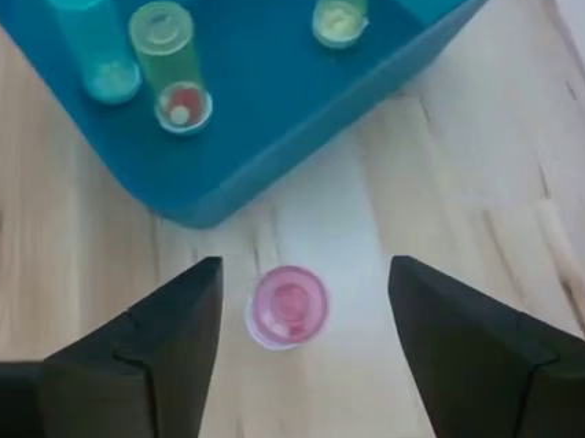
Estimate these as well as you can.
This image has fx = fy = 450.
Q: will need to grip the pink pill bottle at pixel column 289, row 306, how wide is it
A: 2 cm
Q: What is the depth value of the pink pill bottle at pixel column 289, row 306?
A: 13 cm
